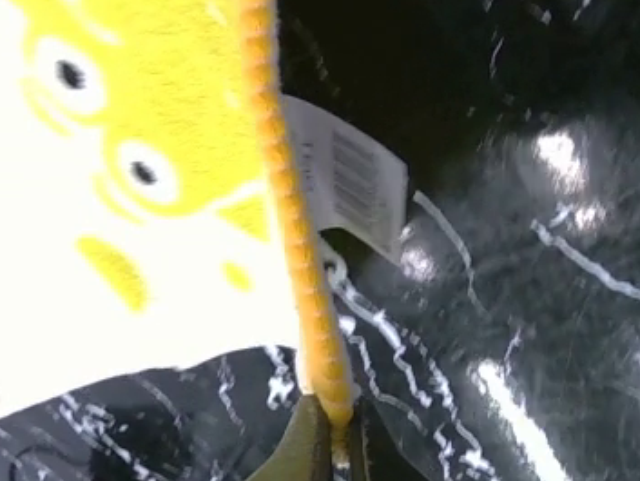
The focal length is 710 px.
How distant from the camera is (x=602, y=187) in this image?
6.40 inches

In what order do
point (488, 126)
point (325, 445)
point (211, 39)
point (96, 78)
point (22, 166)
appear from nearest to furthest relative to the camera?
1. point (325, 445)
2. point (488, 126)
3. point (211, 39)
4. point (96, 78)
5. point (22, 166)

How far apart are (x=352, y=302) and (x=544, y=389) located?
2.57 inches

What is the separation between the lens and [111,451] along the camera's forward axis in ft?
1.309

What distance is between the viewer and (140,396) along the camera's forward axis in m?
0.338

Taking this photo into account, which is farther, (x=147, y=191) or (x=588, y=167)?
(x=147, y=191)

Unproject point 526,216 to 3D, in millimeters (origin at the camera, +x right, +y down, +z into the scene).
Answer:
(52, -6, 177)

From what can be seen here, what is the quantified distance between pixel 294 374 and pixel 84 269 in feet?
0.304

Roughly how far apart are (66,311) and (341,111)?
180 millimetres

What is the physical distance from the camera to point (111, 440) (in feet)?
1.277

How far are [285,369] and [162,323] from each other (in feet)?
0.178

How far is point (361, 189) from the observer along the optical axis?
18.9 centimetres

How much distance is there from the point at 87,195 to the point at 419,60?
0.451ft

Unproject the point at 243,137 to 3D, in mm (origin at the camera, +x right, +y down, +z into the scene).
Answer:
(-21, -29, 206)

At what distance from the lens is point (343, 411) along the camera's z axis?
0.128 meters

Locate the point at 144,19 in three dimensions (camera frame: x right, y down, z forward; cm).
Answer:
(-4.7, -5.9, 19.8)

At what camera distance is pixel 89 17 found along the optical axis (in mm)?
207

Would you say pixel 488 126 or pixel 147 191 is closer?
pixel 488 126

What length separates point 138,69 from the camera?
210 mm

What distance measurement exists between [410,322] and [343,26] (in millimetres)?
92

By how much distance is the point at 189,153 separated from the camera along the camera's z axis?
220 mm

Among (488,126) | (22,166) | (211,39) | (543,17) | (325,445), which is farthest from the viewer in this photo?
(22,166)

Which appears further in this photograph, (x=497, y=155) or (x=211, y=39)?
(x=211, y=39)
